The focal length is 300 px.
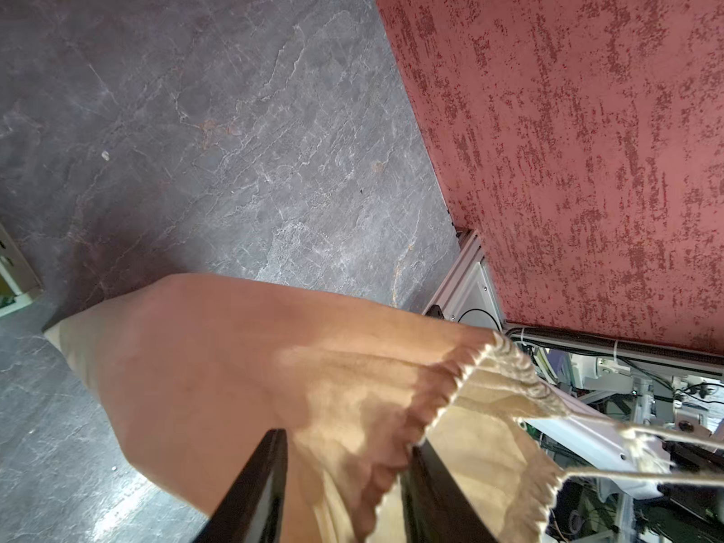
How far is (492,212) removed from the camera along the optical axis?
2.184 ft

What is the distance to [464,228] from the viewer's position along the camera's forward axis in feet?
2.415

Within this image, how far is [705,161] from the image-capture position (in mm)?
441

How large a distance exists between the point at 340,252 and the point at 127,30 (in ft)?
1.020

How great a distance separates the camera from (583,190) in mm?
545

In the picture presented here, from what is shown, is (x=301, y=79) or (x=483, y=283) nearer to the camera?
(x=301, y=79)

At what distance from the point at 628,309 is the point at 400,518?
29.62 inches

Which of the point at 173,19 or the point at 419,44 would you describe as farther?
the point at 419,44

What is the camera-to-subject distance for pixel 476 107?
55.6 centimetres

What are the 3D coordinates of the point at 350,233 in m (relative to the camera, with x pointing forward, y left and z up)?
(0.456, 0.018, 0.053)

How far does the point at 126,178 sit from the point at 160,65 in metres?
0.109

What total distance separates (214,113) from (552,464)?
0.378 meters

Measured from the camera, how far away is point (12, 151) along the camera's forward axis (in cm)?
21.3

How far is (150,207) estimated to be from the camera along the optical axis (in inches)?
10.89

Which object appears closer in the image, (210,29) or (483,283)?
(210,29)

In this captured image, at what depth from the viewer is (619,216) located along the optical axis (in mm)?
540

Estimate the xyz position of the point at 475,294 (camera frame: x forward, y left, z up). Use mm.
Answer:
(730, -263, -51)
